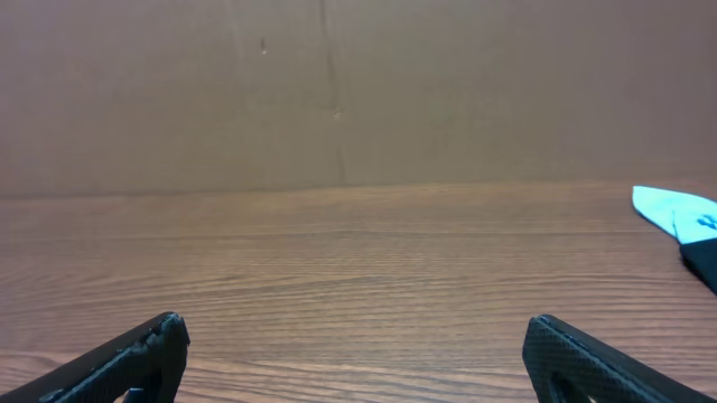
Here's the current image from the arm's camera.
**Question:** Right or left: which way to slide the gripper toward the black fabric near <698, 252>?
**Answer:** right

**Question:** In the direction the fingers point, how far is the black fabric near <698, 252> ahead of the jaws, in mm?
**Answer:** 246 mm

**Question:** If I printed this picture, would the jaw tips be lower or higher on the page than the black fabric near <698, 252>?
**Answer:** lower

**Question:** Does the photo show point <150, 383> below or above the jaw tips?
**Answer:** below

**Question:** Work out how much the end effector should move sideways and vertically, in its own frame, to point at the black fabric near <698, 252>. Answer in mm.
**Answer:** right by 351 mm; down by 132 mm

